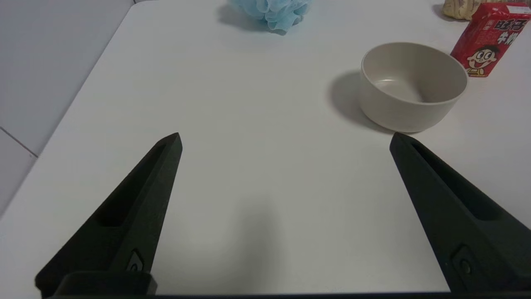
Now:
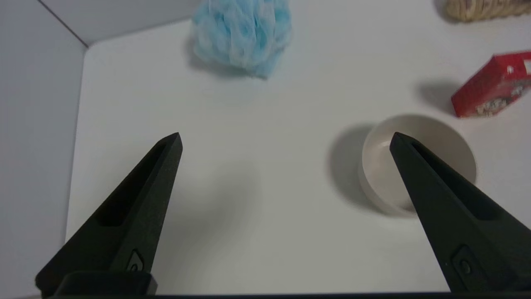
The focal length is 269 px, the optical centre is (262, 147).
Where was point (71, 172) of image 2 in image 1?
[90, 75]
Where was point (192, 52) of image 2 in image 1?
[223, 15]
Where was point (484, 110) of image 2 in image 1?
[475, 62]
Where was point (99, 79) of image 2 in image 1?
[138, 23]
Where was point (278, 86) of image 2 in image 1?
[292, 41]
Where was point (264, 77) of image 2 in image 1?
[284, 32]
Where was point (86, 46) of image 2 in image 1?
[134, 2]
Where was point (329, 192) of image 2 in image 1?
[327, 111]
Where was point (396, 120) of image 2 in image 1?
[394, 49]
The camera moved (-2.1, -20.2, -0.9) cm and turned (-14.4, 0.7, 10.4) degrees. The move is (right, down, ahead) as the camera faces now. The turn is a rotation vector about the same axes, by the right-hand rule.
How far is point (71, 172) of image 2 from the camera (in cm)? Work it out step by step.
In image 1: (90, 75)
Lens distortion: small
With the camera's turn undone = (90, 75) rotated by (14.4, -0.7, -10.4) degrees = (52, 33)
Parallax in y = 33 - 172 = -139 px
Pixels from centre = 33 - 147 = -114 px
Depth = (focal length · move down - pixels from centre · move ahead) / parallax = (269 · (-20.2) - (-114) · (-0.9)) / (-139) = (-5433.8 - 102.6) / (-139) = -5536.4 / (-139) = 39.8 cm
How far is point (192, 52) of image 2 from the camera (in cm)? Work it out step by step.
In image 1: (223, 15)
Lens distortion: small
With the camera's turn undone = (223, 15) rotated by (14.4, -0.7, -10.4) degrees = (178, -71)
Parallax in y = -71 - 52 = -123 px
Pixels from centre = -71 - 147 = -218 px
Depth = (focal length · move down - pixels from centre · move ahead) / parallax = (269 · (-20.2) - (-218) · (-0.9)) / (-123) = (-5433.8 - 196.2) / (-123) = -5630 / (-123) = 45.8 cm
